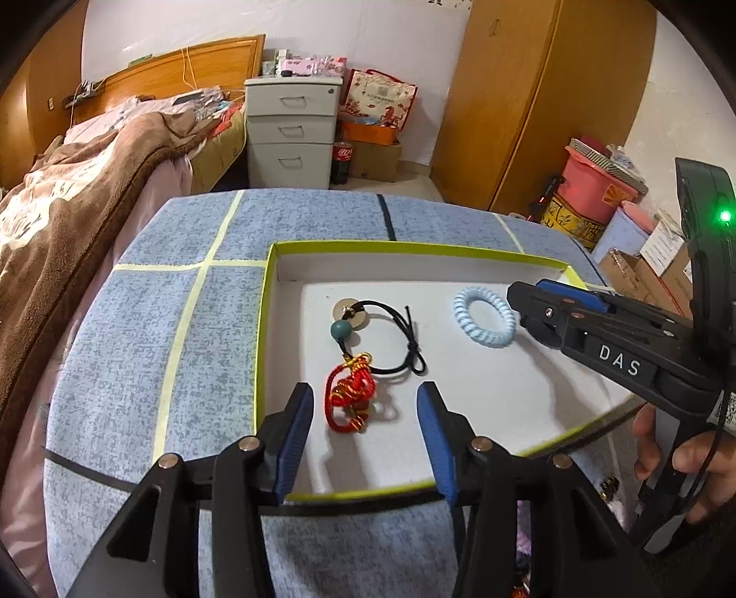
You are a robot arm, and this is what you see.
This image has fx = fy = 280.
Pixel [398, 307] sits 20 cm from the camera.
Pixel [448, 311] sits 20 cm from the camera.
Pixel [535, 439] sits 14 cm from the camera.
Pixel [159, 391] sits 13 cm from the camera.
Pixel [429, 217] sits 28 cm from the camera.
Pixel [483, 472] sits 7 cm from the camera.
